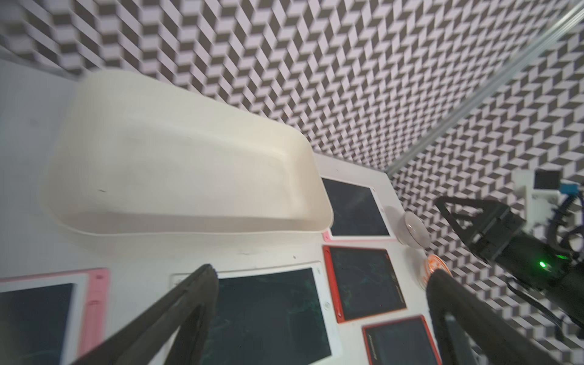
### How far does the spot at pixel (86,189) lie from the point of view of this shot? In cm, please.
roughly 28.5 cm

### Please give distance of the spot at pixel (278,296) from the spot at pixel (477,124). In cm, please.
roughly 78.6 cm

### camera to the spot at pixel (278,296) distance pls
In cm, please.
roughly 37.1 cm

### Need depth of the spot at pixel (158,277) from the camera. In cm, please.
roughly 28.7 cm

